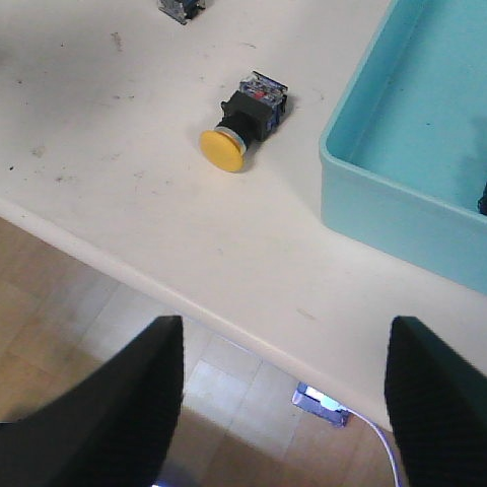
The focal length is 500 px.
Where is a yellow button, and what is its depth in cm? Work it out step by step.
Location: (221, 149)
Opposite edges: (203, 132), (240, 169)
Span in the image = sqrt((240 - 203)^2 + (169 - 132)^2) = 52 px
True span: about 3.8 cm
Depth = focal length * true span / span in the image = 500 * 3.8 / 52 = 36.5 cm
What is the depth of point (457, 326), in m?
0.349
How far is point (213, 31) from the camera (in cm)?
45.2
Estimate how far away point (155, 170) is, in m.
0.390
